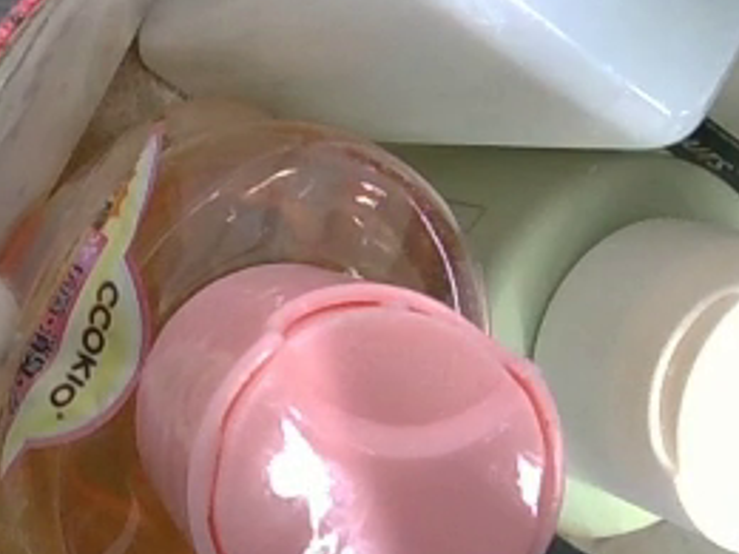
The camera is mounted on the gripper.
- Depth of the spot at pixel (234, 151) from the viewer (centimeters)?
- roughly 12cm
- Looking at this photo, what's the depth of the spot at pixel (379, 447) (centimeters)?
- roughly 8cm
- Where along the depth axis is the spot at pixel (530, 507), counting from the camera (centimeters)?
- roughly 9cm
- i need the depth for the spot at pixel (430, 515)
Answer in centimeters.
- roughly 9cm
- Report the depth value at the spot at pixel (294, 63). Answer in centimeters.
- roughly 17cm
- Estimate depth: the spot at pixel (72, 265). Answer in centimeters.
- roughly 12cm
- Distance from the spot at pixel (294, 63) to the spot at pixel (72, 265) (centimeters)?
- roughly 6cm
